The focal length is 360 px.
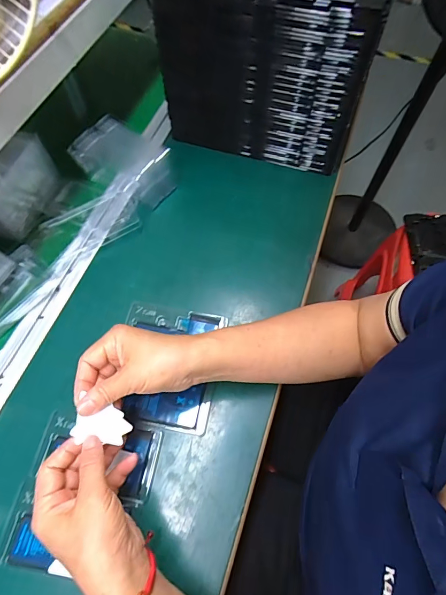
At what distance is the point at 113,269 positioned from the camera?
492 mm

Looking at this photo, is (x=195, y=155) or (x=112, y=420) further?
(x=195, y=155)

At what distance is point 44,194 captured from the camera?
0.551 metres

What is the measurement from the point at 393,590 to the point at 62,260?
0.475 metres

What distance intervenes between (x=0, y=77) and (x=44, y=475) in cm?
35.0

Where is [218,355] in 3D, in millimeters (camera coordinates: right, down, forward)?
(-4, 56, 348)

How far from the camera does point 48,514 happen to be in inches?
10.96

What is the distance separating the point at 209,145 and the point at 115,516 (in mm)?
537

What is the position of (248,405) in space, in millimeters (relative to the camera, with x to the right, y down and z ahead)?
(30, 127, 420)

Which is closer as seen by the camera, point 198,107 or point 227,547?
point 227,547

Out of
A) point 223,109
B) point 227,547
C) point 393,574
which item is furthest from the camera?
point 223,109

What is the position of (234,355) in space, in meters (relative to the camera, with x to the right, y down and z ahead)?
(0.012, 0.058, 0.359)

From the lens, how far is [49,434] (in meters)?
0.394

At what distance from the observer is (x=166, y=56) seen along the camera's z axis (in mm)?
487

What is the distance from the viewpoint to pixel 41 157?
0.520m

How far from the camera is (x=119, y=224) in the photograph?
50.8cm

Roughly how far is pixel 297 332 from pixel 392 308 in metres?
0.096

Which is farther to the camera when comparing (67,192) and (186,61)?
(67,192)

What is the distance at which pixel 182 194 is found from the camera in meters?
0.570

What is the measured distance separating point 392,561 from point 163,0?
1.867 ft

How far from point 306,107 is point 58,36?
12.20 inches

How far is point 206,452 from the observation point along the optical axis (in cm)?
39.3

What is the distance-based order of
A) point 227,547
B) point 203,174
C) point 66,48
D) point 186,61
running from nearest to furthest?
1. point 227,547
2. point 66,48
3. point 186,61
4. point 203,174
